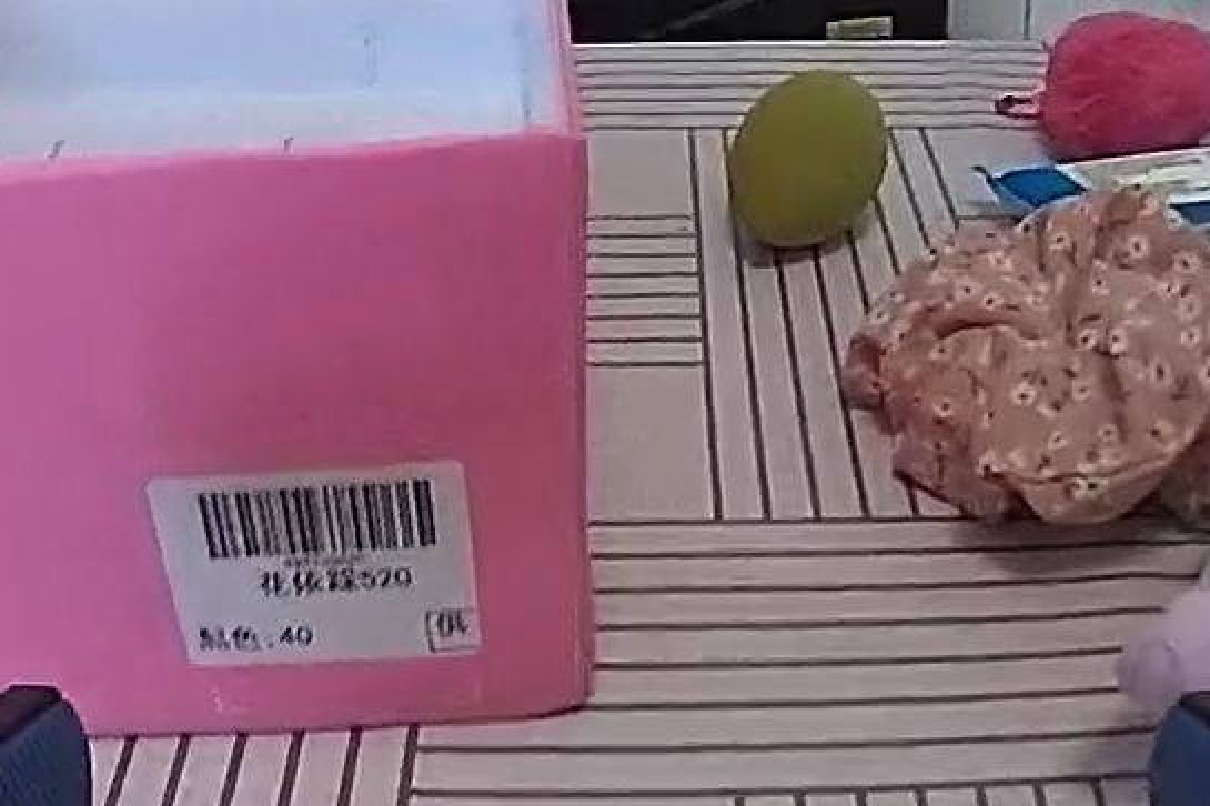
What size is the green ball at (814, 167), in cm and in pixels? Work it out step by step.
Real size ≈ 4.1 cm
Endpoints: (753, 106), (863, 215)
Size in pixels = √((863 - 753)² + (215 - 106)²) = 155 px
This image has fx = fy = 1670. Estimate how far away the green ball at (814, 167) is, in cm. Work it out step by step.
Depth = focal length · real size / size in pixels = 1670 · 4.1 / 155 = 44.2 cm
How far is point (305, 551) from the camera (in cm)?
26.0
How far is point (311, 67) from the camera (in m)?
0.514
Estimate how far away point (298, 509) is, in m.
0.255
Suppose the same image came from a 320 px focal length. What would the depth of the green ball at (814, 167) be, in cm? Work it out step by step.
Depth = focal length · real size / size in pixels = 320 · 4.1 / 155 = 8.5 cm
